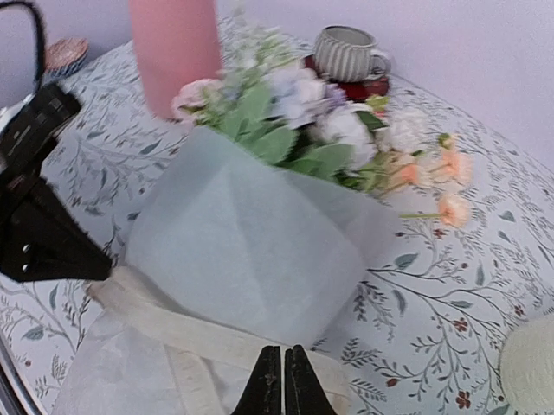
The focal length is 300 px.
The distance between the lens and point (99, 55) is 58 centimeters.
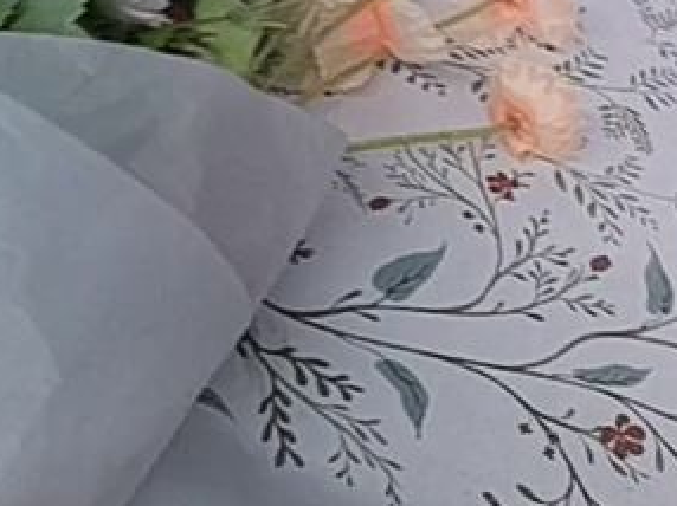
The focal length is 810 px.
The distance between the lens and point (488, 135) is 32 centimeters.
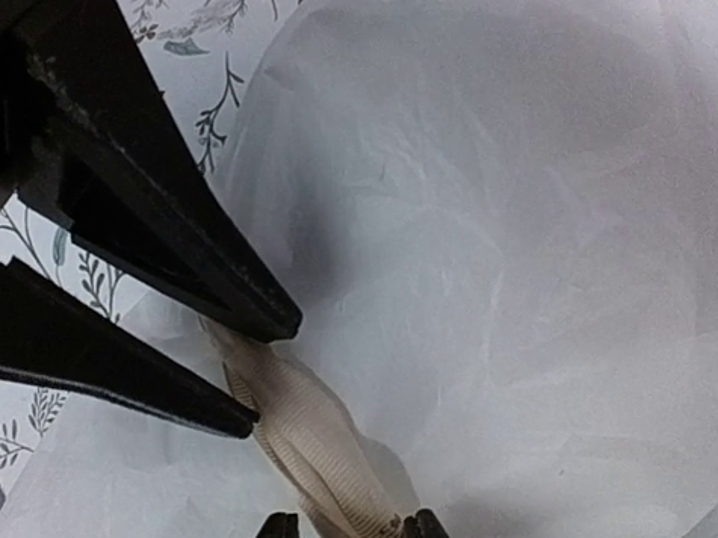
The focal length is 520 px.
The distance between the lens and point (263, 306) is 10 centimeters.
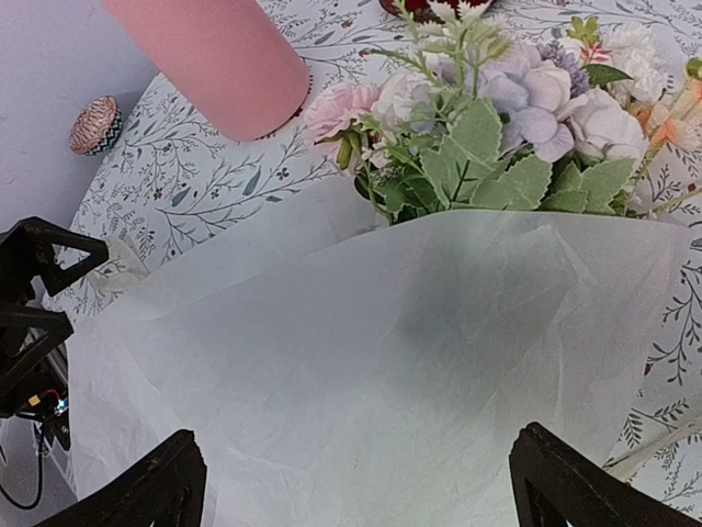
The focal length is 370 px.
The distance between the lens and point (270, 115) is 35 centimeters.
